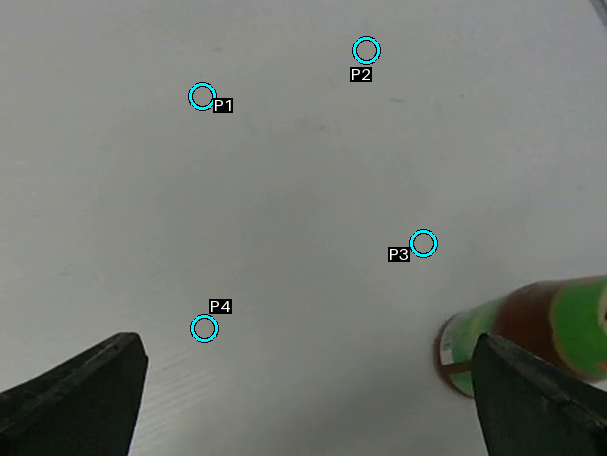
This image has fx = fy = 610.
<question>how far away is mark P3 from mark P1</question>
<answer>6.5 inches</answer>
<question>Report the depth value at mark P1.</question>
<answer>15.2 inches</answer>
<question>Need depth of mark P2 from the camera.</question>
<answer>16.3 inches</answer>
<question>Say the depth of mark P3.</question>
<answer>14.9 inches</answer>
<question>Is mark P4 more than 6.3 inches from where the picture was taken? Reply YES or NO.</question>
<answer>YES</answer>
